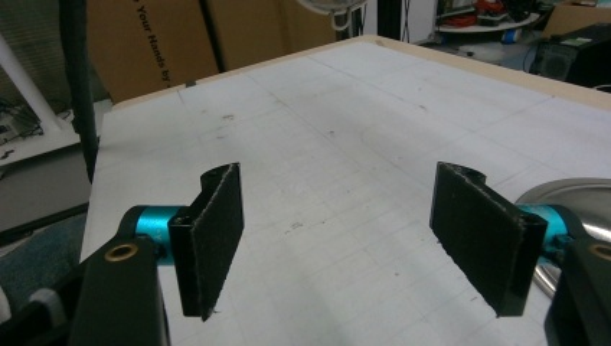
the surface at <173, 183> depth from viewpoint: 0.320 metres
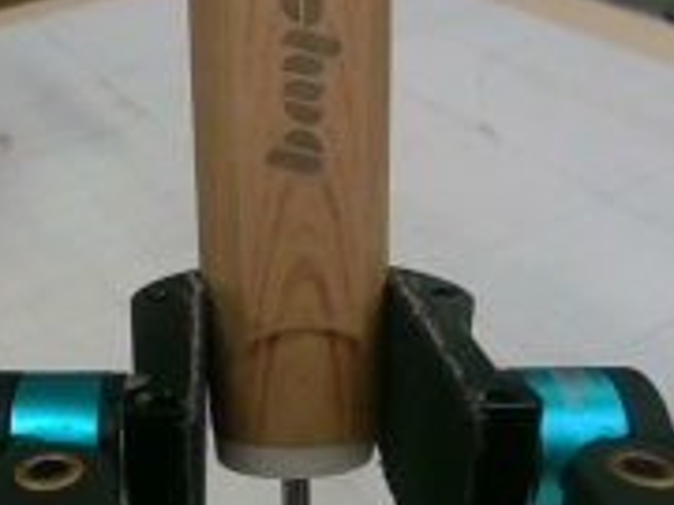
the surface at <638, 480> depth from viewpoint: 0.071 metres
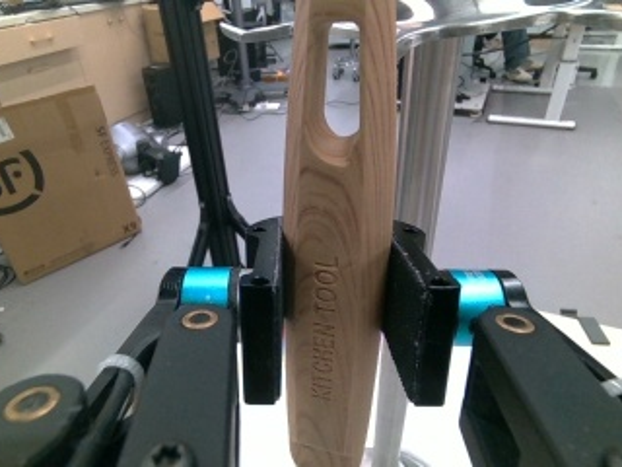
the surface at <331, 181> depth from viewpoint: 0.086 metres
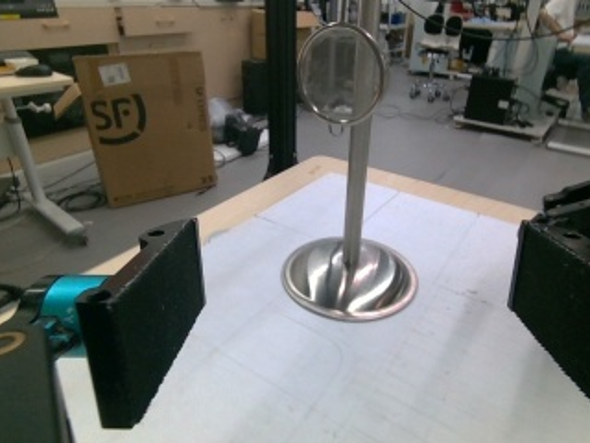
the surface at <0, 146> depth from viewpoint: 1.621 metres
